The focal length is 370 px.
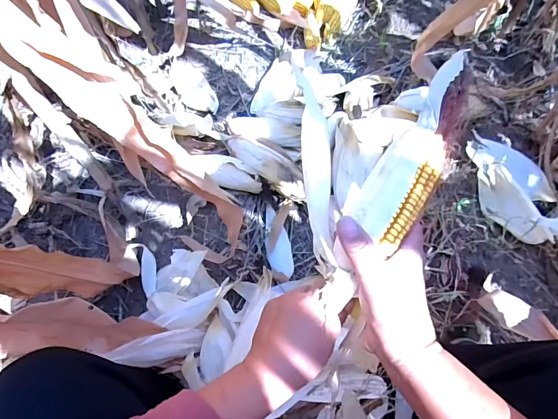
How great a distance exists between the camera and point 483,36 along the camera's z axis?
1.110 m

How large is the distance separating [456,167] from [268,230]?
0.458 meters

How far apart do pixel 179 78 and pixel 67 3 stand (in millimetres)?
526

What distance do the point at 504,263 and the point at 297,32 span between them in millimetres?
895

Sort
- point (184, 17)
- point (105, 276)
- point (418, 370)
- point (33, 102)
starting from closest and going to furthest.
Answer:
point (418, 370), point (33, 102), point (105, 276), point (184, 17)

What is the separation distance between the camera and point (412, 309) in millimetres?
296

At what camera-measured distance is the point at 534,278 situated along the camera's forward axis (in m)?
0.758

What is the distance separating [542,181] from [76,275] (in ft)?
3.198

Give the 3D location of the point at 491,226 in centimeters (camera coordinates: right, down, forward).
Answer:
(43.3, 3.6, 76.5)

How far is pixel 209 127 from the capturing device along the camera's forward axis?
3.106 feet

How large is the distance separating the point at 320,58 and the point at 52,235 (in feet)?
2.907

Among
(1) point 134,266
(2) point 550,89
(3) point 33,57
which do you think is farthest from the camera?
(2) point 550,89

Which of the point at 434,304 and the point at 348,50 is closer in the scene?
the point at 434,304

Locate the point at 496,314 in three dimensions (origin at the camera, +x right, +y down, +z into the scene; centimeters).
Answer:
(34.6, 16.9, 58.8)

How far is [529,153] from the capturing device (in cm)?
93.0

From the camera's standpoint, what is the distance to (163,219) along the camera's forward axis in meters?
0.898

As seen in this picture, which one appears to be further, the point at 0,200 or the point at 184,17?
the point at 184,17

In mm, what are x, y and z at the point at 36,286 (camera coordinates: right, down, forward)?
(-383, 122, 565)

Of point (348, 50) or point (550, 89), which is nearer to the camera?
point (550, 89)

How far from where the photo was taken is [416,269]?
12.21 inches

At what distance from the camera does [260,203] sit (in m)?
0.876

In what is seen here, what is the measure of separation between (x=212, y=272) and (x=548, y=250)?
0.709 meters

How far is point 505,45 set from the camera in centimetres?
107.8
